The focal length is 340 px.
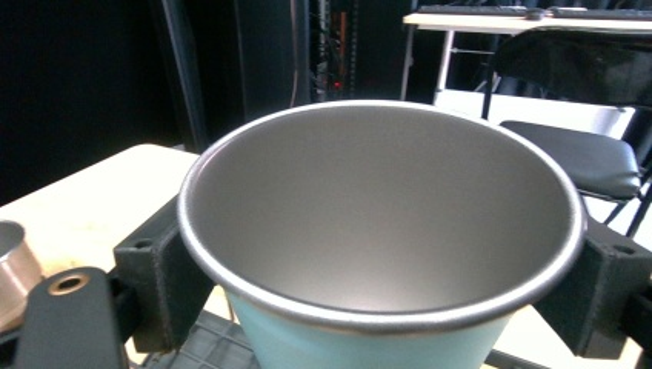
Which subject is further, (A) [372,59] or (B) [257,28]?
(A) [372,59]

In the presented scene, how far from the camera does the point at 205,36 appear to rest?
132.1 centimetres

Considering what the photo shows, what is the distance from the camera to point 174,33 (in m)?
1.277

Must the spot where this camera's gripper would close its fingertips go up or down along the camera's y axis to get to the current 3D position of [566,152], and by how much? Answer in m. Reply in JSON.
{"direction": "up", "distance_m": 0.094}

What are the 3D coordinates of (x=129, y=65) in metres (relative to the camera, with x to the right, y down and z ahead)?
(-0.748, -0.455, 1.270)

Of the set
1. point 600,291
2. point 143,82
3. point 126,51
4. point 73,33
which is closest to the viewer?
point 600,291

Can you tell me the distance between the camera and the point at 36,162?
1.083 meters

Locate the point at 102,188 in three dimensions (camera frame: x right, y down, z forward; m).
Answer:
(-0.313, 0.006, 0.465)

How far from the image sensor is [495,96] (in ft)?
5.169

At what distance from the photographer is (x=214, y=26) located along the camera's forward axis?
128.7cm

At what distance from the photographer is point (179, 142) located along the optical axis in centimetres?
154.3

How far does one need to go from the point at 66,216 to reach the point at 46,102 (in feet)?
3.057

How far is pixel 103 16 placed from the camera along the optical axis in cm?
115.6

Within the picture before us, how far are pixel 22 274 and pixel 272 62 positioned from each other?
1.231 meters

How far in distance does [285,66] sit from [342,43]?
0.652 metres

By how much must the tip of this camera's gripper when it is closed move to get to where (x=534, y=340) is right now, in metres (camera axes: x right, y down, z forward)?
(0.159, 0.119, 0.154)

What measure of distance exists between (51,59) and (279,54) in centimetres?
74.9

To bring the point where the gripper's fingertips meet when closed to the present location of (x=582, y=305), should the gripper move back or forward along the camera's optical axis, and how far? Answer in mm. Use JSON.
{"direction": "back", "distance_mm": 46}

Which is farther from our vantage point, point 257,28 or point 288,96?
point 288,96

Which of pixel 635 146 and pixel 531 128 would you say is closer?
pixel 531 128

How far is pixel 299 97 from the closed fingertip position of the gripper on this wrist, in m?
1.380

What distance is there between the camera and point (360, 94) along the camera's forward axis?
6.304 ft

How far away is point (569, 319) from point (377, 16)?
72.25 inches

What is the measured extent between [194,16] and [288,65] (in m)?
0.403

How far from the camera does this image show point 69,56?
109.6 cm

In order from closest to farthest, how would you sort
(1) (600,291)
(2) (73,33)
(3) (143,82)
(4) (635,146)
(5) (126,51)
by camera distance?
(1) (600,291)
(2) (73,33)
(5) (126,51)
(3) (143,82)
(4) (635,146)

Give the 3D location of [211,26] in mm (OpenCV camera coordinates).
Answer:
(-442, -610, 1290)
